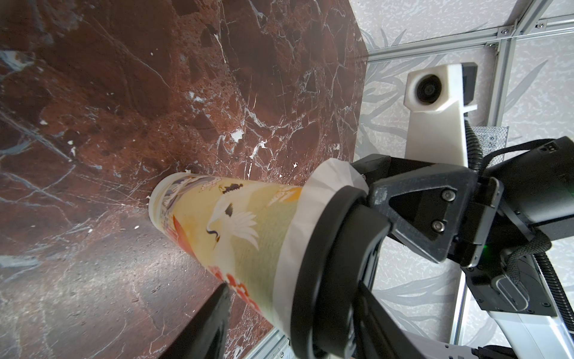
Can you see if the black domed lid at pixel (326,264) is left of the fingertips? No.
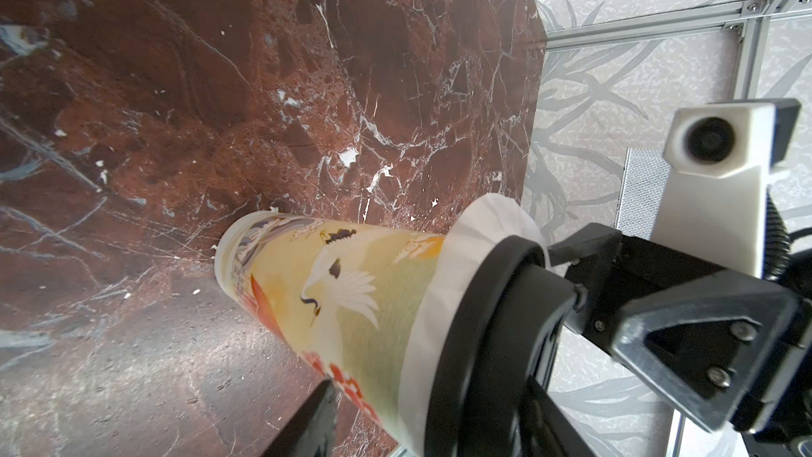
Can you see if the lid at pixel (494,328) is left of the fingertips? No.
